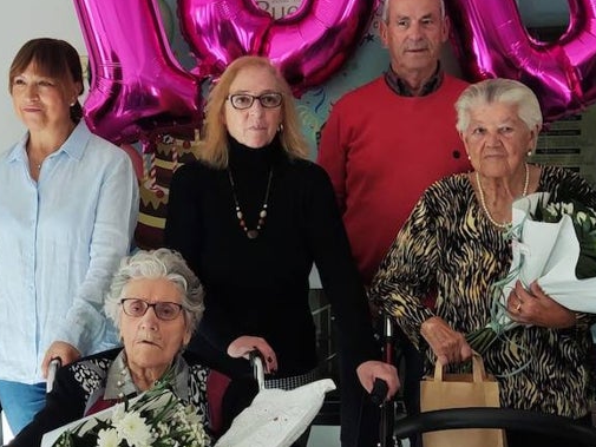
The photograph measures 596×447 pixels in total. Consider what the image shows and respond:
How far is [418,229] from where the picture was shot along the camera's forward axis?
2.27 m

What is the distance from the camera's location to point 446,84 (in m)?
2.66

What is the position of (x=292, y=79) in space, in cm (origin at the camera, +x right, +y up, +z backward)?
(-2, 44, -280)

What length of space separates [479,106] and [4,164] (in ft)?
3.92

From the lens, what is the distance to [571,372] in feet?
7.29

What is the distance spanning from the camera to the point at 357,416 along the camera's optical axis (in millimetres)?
2549

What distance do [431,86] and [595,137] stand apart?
1.22 m

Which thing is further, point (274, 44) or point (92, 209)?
point (274, 44)

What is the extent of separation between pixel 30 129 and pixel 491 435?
133 cm

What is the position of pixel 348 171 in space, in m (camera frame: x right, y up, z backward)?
(0.14, 0.15, -2.69)

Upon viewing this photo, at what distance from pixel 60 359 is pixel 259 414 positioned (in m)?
0.49

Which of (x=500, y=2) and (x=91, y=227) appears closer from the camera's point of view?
(x=91, y=227)

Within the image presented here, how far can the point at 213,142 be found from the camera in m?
2.33

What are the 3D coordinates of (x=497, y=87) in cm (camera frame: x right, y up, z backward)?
(46, 32, -220)

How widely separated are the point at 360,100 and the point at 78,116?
32.8 inches

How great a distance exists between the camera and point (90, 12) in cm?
274

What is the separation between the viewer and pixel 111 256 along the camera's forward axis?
7.21 feet

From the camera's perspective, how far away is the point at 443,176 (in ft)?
8.38

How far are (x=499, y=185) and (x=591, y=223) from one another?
259 millimetres

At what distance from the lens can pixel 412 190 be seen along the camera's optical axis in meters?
2.58

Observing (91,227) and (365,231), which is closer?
(91,227)
